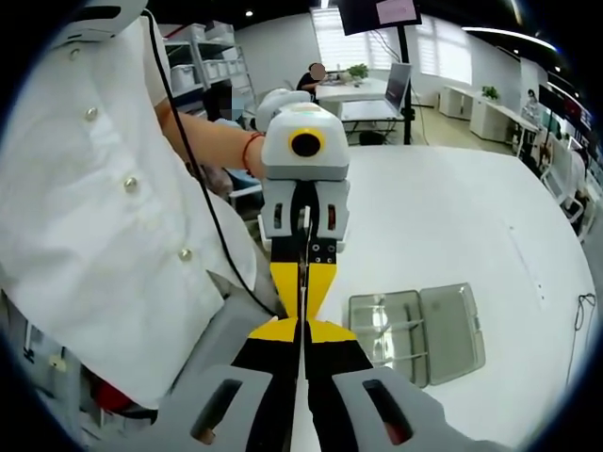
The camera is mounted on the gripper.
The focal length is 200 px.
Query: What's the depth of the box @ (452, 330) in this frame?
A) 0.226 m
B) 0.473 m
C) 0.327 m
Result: A
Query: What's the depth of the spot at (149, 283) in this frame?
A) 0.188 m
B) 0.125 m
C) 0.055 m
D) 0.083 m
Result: B
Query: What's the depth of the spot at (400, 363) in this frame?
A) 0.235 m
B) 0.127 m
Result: A
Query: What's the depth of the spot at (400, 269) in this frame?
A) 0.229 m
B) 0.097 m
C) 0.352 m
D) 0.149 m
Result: C
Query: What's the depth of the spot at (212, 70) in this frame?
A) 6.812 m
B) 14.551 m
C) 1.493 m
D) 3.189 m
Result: C
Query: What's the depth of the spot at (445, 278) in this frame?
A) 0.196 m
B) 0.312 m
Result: B
